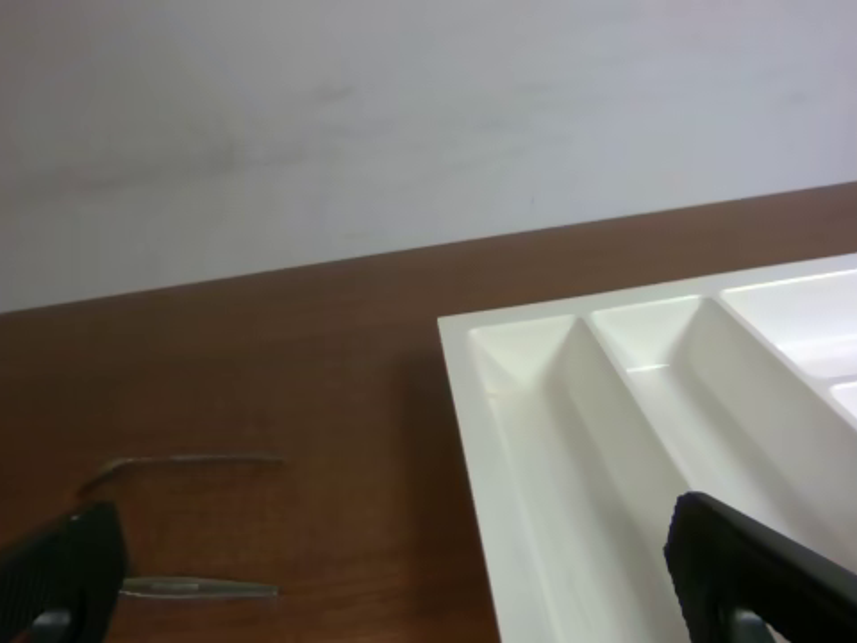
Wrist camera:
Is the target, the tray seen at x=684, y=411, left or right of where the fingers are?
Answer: right
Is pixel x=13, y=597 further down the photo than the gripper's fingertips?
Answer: yes
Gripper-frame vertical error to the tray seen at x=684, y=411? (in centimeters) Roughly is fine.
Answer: down: 14
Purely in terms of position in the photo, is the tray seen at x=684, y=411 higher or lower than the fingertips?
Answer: higher
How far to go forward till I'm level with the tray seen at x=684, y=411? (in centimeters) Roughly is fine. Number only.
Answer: 23
